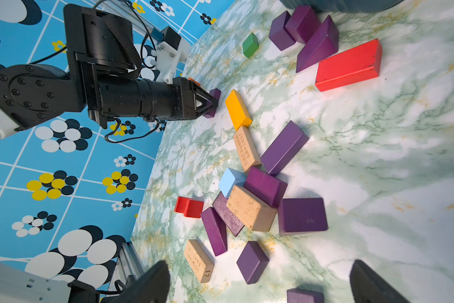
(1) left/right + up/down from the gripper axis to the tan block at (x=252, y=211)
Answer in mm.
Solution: 3 mm to the left, 47 mm down.
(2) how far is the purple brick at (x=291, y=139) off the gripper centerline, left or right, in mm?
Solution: 41 mm to the right.
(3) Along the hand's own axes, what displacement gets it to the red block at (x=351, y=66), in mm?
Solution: 92 mm to the right, 85 mm up, 142 mm forward.
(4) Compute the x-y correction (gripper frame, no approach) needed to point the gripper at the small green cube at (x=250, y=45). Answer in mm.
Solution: 11 mm to the left, 115 mm up.
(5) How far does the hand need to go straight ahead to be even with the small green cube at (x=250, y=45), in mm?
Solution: 334 mm.
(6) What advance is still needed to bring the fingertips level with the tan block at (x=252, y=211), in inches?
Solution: 3.9 in.
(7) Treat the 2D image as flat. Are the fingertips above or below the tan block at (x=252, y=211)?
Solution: Below.
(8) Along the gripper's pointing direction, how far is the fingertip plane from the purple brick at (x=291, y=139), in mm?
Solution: 140 mm.
